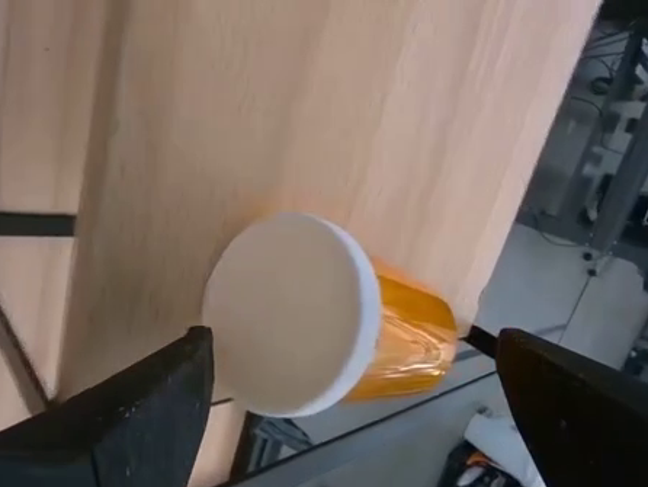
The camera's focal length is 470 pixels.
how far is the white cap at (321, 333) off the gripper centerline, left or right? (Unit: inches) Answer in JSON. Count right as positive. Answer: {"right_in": -0.4}
